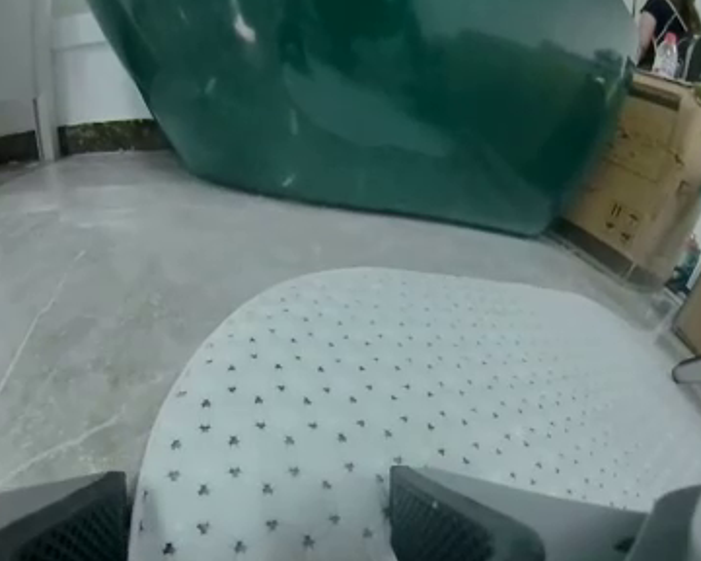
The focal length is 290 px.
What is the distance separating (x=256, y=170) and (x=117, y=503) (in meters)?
0.41

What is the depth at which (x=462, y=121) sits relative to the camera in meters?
0.41

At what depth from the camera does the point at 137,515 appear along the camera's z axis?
0.06 metres

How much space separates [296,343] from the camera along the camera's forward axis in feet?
0.54

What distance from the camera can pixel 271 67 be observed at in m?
0.30

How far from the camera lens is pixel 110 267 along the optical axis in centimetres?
18.1

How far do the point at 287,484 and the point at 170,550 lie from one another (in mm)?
49

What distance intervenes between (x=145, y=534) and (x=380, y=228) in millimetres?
400

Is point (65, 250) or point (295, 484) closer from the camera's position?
point (295, 484)

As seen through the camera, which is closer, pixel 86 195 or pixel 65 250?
pixel 65 250

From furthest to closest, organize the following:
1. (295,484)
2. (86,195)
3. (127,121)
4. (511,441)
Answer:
1. (127,121)
2. (86,195)
3. (511,441)
4. (295,484)

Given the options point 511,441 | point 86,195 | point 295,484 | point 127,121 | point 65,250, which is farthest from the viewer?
point 127,121

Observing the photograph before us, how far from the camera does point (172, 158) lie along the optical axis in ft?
1.98

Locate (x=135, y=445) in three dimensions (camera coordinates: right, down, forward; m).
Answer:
(-0.082, 0.065, 0.082)

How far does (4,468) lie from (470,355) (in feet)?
0.87

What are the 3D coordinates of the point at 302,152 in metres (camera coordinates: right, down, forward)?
(-0.056, -0.169, 0.378)

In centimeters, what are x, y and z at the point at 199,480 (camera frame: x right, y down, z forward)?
(-5.1, 7.2, 8.0)

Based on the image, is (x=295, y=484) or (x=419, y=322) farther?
(x=419, y=322)

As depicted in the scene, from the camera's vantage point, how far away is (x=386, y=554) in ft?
0.29

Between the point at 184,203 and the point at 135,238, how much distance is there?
0.13m

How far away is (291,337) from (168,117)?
0.40 metres

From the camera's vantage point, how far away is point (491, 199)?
53.4 centimetres

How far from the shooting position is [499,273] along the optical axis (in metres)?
0.39
